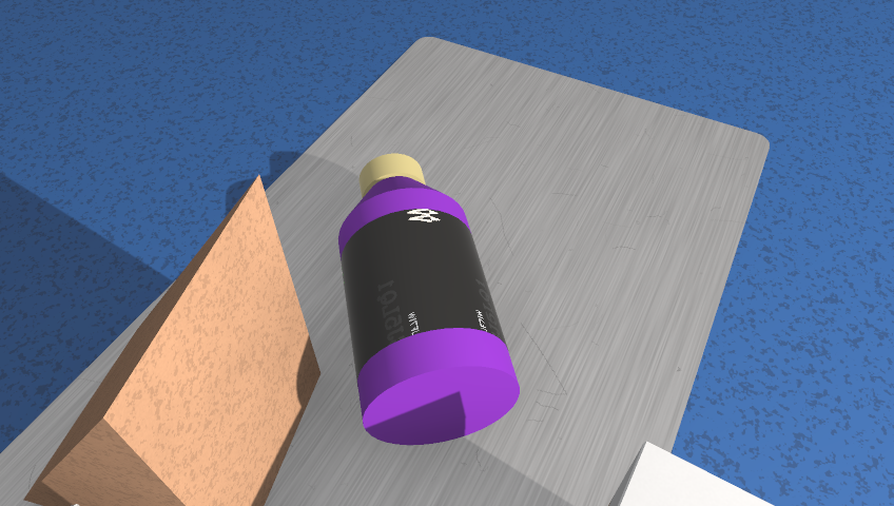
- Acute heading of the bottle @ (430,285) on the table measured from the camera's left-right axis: 78°
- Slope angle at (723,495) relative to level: 0°
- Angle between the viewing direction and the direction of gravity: 40°
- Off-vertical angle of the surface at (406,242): 85°
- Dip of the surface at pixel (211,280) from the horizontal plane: 90°
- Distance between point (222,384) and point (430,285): 7.7 cm
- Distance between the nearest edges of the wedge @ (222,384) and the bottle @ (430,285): 1.5 cm
